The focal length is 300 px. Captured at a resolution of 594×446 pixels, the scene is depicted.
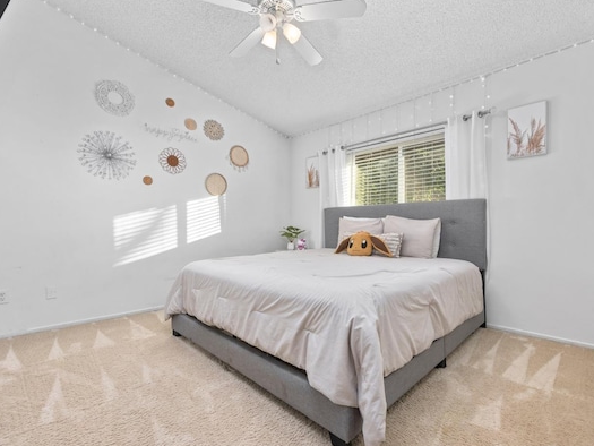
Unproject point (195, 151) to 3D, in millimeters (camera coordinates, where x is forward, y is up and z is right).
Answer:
(3863, 892, -1246)

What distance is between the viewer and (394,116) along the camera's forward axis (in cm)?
341

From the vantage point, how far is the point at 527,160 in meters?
2.41

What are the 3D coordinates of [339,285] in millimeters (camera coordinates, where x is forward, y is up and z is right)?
(1473, -314, 221)

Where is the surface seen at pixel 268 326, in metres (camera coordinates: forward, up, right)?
(1.61, -0.56, -0.14)

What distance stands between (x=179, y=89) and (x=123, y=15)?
34.2 inches

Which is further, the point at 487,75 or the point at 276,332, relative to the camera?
the point at 487,75

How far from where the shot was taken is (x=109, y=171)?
330cm

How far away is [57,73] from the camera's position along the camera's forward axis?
3.06 m

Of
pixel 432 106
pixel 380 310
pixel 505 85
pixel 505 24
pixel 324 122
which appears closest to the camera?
pixel 380 310

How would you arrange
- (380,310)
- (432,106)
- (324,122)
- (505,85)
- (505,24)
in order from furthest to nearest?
(324,122) > (432,106) > (505,85) > (505,24) > (380,310)

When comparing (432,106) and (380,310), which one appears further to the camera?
(432,106)

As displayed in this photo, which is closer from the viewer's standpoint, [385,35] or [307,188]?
[385,35]

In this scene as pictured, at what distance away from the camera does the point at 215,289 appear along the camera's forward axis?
6.91 ft

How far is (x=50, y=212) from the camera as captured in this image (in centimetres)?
302

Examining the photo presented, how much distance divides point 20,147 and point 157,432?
9.34ft

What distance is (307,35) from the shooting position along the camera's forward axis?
272 centimetres

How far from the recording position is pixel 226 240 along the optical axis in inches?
162

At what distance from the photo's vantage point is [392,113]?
343 cm

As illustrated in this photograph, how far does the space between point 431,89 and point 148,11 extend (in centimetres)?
283

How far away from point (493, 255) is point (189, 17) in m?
3.56

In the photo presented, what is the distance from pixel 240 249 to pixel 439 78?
3.14 meters

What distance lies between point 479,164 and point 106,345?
11.7 feet
